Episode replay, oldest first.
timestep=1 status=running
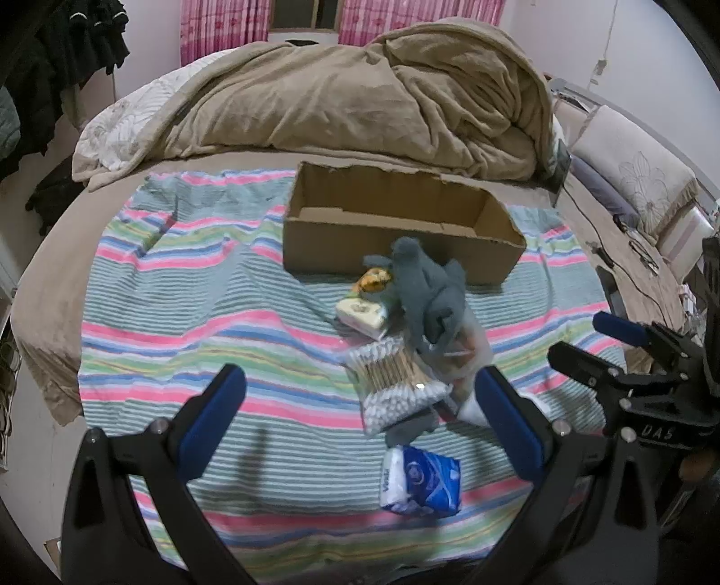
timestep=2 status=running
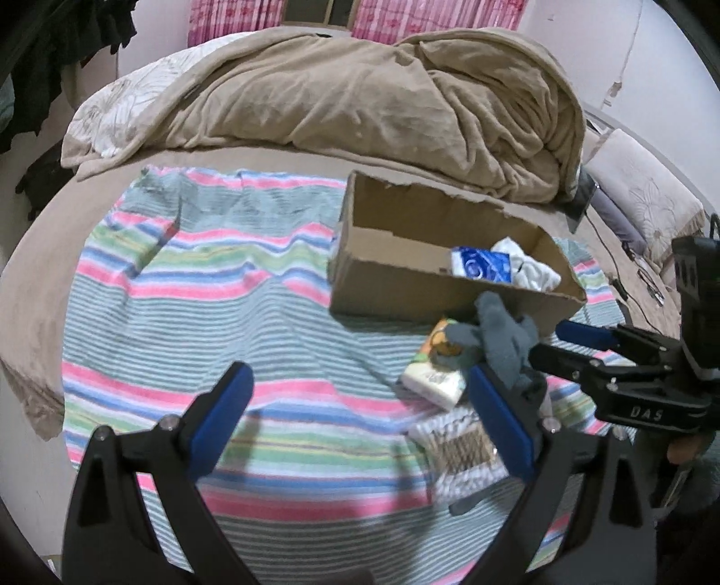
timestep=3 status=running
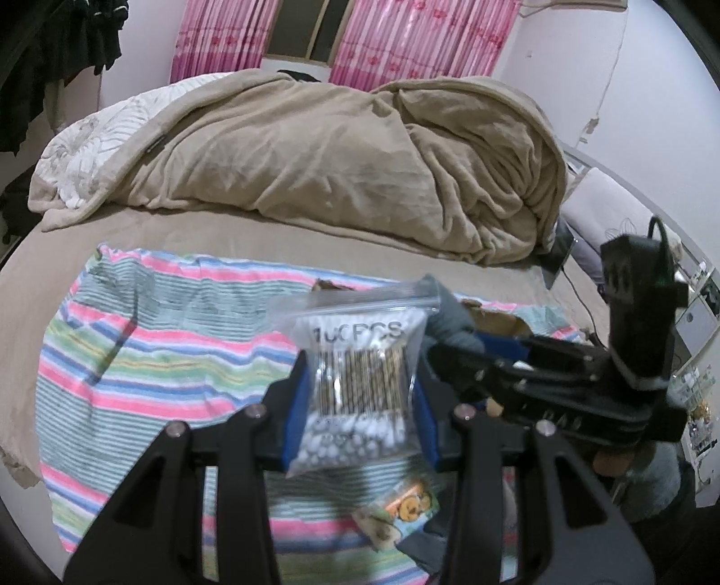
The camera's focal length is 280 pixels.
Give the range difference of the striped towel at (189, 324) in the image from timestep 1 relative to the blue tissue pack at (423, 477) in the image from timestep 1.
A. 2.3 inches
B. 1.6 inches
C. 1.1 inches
A.
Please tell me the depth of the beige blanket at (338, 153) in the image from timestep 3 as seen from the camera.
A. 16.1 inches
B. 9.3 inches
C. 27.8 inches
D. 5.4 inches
A.
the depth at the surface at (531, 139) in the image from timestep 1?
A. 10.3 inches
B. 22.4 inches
B.
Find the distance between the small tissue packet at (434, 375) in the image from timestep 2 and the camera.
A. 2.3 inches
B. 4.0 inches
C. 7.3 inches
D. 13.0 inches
C.
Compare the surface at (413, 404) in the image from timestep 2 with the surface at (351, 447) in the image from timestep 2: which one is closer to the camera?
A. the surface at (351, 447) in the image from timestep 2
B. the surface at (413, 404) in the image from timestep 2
A.
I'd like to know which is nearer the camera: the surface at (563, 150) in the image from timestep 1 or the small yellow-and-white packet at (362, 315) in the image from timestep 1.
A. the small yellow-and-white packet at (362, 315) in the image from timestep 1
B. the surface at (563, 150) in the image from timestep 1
A.
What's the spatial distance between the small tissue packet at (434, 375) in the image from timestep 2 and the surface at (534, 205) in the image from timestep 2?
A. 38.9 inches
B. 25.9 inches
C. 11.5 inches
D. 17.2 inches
B.
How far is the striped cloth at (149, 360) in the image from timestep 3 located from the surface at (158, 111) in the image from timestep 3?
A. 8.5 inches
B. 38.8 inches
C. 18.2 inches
C.
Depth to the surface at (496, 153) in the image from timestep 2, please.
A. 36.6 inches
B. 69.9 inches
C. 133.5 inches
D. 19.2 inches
D.
